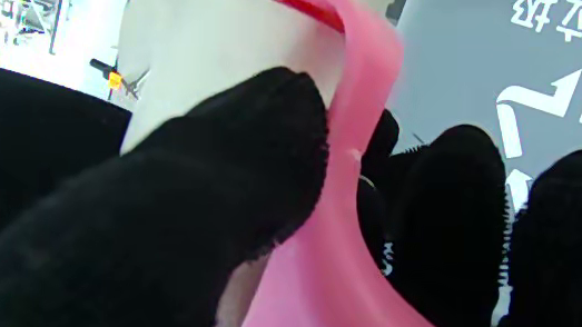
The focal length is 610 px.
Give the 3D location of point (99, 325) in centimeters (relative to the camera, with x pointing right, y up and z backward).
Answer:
(-2.0, -1.7, -6.6)

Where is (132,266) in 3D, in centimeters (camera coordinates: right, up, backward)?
(-1.7, -1.2, -7.0)

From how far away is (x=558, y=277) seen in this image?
10.4 cm

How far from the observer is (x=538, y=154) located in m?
0.30

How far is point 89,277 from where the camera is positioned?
0.07 m

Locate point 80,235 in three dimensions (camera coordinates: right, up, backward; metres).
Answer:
(-0.023, -0.008, -0.071)

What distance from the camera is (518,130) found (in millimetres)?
308

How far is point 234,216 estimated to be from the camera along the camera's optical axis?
8.2 centimetres

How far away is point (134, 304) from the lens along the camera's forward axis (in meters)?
0.07

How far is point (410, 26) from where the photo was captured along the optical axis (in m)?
0.33

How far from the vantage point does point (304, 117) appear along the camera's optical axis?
0.331ft

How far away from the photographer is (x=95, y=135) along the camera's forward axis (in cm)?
18.9
